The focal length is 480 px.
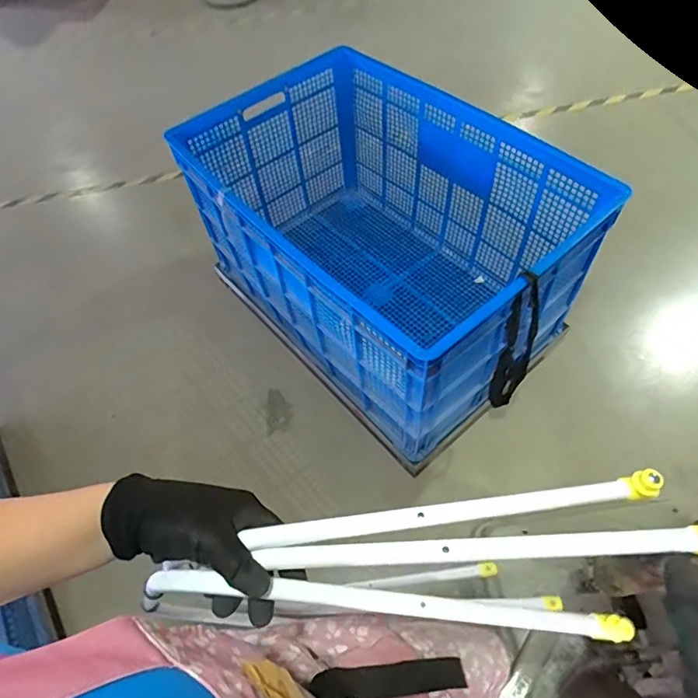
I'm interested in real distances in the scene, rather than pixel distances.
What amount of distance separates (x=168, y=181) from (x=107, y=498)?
2407 mm

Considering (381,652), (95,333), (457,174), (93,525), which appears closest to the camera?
(93,525)

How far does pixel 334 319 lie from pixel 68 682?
1.024 meters

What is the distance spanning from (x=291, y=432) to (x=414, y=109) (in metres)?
1.095

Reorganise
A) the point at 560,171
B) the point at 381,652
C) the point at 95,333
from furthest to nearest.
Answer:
the point at 95,333 > the point at 560,171 > the point at 381,652

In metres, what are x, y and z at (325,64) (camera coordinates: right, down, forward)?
(-0.075, -0.899, 1.526)

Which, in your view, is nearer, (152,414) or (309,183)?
(152,414)

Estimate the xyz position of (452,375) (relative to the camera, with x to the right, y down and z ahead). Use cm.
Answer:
(23.3, 5.9, 108.7)

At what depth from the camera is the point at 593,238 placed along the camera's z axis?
1.131 meters

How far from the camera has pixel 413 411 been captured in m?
1.156

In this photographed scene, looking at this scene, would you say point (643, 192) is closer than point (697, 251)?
No

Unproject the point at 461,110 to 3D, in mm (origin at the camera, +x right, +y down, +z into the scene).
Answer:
(326, -692, 1404)

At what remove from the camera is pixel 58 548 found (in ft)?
1.143

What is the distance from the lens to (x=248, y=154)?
1611mm

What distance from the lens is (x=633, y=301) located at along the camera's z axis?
6.811ft

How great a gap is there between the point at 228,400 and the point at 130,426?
1.169 feet

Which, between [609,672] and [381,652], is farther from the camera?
[609,672]

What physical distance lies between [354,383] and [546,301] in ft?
1.834

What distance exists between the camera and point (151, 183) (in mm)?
2473

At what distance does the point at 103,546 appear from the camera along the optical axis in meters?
0.361

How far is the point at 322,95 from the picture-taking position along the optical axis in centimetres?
162.8

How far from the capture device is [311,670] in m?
0.442

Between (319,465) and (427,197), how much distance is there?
101.2 cm
